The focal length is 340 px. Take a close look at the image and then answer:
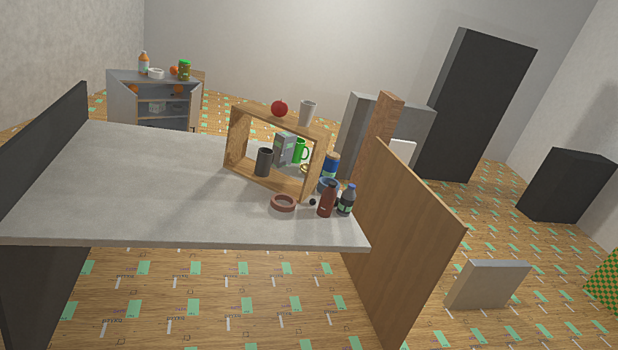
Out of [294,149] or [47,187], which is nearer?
[47,187]

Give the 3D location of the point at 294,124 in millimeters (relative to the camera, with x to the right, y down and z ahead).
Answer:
(-57, -202, 1349)

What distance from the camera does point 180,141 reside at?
1.603 meters

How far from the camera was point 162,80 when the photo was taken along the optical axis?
2.453 meters

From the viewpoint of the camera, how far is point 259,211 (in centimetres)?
126.5

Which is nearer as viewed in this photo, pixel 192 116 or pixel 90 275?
pixel 90 275

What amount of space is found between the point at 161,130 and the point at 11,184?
29.54 inches

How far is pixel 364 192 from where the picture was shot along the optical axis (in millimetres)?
2072

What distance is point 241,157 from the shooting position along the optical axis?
5.211 ft

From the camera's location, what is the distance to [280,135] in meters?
1.552

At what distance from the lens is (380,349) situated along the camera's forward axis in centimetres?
172.7

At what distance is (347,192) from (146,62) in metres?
1.930

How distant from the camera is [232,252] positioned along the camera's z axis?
6.815 feet

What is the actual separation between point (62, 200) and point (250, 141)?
90.8 cm

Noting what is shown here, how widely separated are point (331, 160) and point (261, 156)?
324 mm

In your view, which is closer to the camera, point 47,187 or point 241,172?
point 47,187

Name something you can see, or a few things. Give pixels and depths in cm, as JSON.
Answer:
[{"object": "cup", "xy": [306, 112], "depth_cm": 131.5}, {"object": "jar", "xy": [330, 164], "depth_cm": 155.8}, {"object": "mug", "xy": [264, 162], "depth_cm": 143.9}]

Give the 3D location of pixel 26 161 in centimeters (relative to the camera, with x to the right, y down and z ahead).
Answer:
(-86.9, -4.1, 103.9)
